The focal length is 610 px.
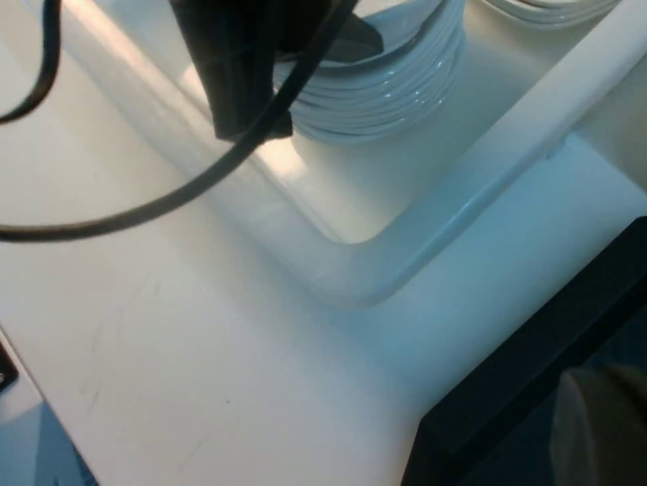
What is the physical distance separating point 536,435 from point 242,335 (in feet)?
0.62

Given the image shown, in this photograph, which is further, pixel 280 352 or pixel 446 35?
pixel 280 352

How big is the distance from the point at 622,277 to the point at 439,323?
108mm

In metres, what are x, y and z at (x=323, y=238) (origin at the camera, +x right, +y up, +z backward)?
(0.000, 0.002, -0.252)

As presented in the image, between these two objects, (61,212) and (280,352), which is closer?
(280,352)

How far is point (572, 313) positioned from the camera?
12.98 inches

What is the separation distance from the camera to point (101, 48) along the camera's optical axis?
12.29 inches

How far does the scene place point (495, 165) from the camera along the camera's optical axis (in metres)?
0.24

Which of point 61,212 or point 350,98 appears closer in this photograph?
point 350,98

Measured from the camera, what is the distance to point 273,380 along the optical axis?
385mm

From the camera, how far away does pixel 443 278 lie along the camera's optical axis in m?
0.38

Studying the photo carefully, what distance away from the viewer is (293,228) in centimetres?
25.6

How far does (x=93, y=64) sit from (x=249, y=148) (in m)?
0.13

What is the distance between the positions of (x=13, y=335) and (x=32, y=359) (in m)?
0.03

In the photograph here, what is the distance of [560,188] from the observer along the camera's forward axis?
0.38 m

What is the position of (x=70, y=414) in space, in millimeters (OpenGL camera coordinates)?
(-163, -111, -412)

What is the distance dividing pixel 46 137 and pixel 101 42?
199mm

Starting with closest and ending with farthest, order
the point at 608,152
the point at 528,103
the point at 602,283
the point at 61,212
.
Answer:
the point at 528,103, the point at 602,283, the point at 608,152, the point at 61,212

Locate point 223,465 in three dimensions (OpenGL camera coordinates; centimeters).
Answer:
(-6.0, -13.5, -37.7)

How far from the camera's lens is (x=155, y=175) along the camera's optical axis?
452mm

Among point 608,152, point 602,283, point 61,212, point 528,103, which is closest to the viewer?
point 528,103

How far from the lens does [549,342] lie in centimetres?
32.8

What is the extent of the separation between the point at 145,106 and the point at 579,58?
19.4 centimetres
